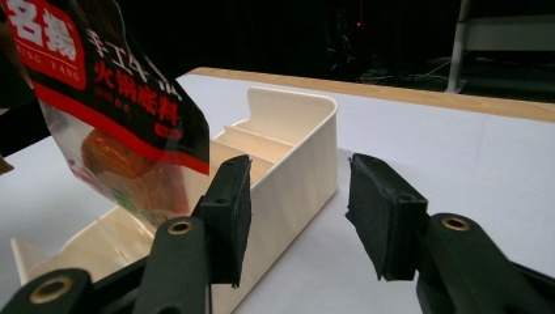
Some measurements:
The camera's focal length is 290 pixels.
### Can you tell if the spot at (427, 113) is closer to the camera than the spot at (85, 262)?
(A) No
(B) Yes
A

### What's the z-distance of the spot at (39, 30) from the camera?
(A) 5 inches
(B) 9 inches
A

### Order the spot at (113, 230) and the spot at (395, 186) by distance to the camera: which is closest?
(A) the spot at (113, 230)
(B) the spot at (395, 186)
B

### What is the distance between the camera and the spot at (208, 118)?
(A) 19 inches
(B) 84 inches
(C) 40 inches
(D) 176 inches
A

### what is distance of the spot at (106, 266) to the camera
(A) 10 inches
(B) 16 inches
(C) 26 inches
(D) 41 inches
A

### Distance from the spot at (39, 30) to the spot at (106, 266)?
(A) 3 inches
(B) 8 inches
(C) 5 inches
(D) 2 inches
B

